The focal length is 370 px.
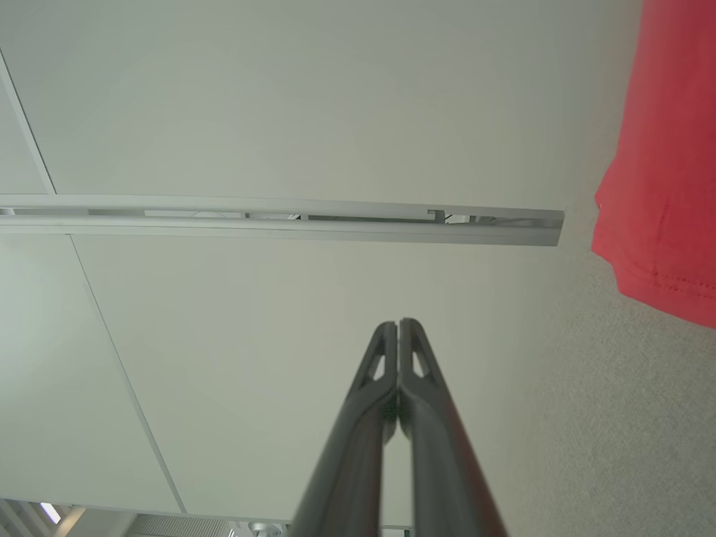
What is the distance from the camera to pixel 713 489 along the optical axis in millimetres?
154

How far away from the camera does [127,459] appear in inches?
46.95

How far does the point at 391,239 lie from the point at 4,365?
1185 millimetres

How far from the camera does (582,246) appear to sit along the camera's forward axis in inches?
12.96

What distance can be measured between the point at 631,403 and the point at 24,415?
5.278ft

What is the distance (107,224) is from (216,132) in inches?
13.47

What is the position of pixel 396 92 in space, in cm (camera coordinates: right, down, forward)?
(6.7, -29.4, 63.1)

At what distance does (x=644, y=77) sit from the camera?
0.532ft

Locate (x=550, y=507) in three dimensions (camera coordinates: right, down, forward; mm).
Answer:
(197, 246, 334)

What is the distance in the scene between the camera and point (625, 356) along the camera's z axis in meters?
0.238

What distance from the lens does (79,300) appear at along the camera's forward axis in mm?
938

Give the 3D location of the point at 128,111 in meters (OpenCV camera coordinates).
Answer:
(-0.415, -0.285, 0.726)

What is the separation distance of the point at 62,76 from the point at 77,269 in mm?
411

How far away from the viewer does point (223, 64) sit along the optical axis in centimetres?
66.1

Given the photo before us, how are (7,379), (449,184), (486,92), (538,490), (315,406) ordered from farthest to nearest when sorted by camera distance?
(7,379)
(315,406)
(449,184)
(486,92)
(538,490)

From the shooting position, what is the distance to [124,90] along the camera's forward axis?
2.327 ft

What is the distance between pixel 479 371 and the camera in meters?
0.832

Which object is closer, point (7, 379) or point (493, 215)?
point (493, 215)

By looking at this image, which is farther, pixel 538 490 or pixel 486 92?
pixel 486 92

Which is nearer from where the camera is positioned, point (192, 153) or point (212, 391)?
point (192, 153)

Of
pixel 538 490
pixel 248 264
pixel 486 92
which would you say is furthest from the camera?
pixel 248 264

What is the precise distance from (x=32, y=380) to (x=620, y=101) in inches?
58.57

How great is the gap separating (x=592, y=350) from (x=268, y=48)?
64.8 centimetres
